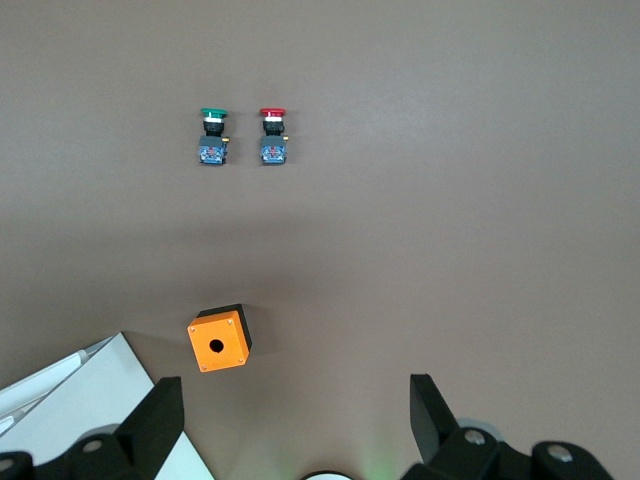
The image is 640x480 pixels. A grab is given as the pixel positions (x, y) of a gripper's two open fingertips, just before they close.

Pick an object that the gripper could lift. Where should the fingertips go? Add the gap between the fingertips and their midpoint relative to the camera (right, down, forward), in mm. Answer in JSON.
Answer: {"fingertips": [[256, 149], [293, 150]], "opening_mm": 56, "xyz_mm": [-71, -137, 581]}

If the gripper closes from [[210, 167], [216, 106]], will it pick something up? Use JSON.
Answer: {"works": true}

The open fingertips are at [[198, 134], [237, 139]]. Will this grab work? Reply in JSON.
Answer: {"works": true}

